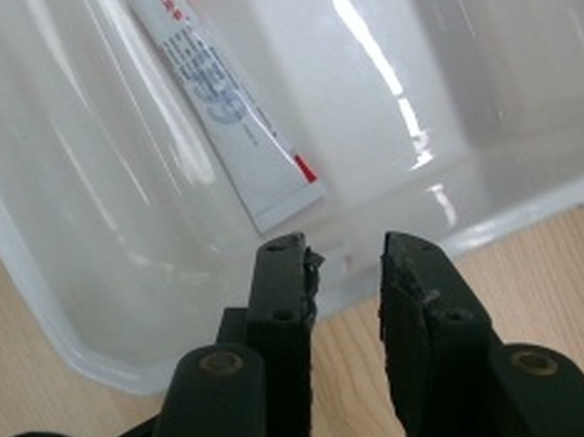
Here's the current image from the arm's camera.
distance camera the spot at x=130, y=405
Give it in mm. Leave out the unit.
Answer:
259
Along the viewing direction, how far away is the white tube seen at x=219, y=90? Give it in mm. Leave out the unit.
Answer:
230
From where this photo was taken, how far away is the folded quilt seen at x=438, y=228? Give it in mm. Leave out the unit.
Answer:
not in frame
